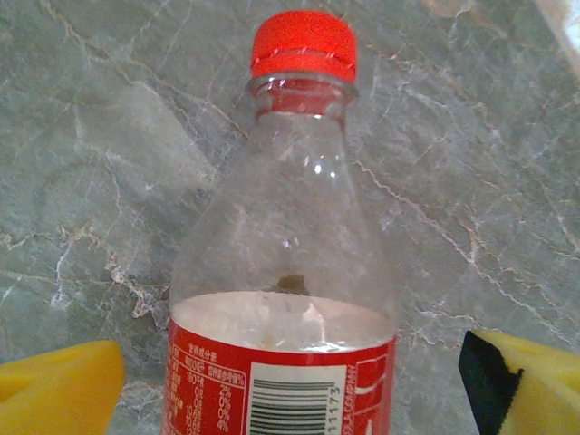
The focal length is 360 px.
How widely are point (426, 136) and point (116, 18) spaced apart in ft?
0.41

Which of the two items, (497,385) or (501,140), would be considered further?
(501,140)

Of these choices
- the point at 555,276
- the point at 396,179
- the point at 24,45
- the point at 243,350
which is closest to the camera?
the point at 243,350

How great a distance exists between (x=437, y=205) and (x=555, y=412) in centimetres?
10.1

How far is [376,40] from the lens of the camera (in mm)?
145

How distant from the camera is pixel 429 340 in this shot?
0.495 feet

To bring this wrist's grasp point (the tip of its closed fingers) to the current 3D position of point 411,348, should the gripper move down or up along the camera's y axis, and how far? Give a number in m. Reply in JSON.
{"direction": "down", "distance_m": 0.020}

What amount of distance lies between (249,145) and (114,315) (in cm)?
7.4

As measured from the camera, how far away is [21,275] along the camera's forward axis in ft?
0.37

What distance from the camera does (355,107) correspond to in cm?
14.2

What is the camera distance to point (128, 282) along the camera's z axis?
12.0 centimetres

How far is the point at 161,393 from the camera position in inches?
4.85

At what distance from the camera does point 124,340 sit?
0.394 feet

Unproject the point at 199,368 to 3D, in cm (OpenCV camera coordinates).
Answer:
(-1.8, 3.1, 7.2)

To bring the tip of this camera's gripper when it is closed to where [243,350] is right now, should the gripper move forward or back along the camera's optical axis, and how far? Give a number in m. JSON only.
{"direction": "back", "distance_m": 0.023}

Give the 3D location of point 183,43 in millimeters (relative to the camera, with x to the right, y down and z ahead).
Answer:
(-36, -62, 125)

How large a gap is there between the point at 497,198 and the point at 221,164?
123 mm

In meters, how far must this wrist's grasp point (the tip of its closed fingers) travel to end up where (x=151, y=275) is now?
0.06

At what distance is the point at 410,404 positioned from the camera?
0.488 ft

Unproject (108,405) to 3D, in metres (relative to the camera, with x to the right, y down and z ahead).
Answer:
(-0.045, 0.047, 0.089)

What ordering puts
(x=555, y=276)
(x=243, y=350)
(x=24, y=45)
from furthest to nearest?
(x=555, y=276)
(x=24, y=45)
(x=243, y=350)

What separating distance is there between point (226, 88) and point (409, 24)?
3.29 inches

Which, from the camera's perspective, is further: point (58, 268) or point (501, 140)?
point (501, 140)

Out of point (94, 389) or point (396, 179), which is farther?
point (396, 179)

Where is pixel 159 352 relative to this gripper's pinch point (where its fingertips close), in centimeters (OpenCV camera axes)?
(-4.5, 1.2, 2.9)

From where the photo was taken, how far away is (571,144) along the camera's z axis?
0.17 m

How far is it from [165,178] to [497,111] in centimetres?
14.7
